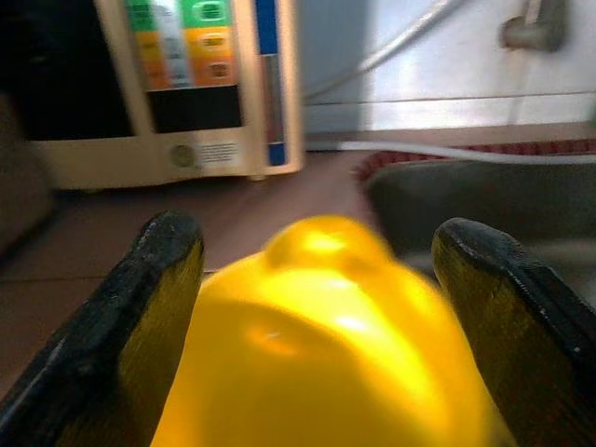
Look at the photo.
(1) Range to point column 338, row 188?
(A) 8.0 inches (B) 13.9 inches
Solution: (B) 13.9 inches
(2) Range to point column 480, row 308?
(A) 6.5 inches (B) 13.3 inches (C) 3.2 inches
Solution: (C) 3.2 inches
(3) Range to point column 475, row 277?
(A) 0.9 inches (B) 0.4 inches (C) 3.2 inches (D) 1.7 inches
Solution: (C) 3.2 inches
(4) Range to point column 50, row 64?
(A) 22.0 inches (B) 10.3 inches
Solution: (B) 10.3 inches
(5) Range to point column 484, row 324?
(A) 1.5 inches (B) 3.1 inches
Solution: (B) 3.1 inches
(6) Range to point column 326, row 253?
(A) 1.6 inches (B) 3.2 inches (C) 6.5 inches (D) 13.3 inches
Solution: (C) 6.5 inches
